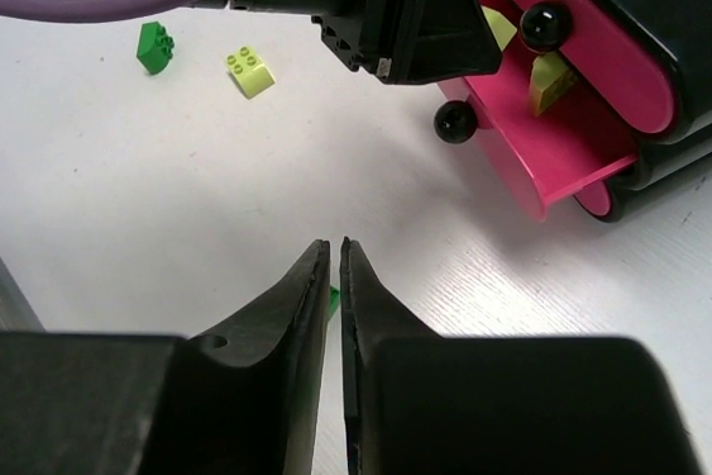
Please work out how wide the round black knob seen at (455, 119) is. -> 2.9 centimetres
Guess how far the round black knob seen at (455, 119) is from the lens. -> 33.8 centimetres
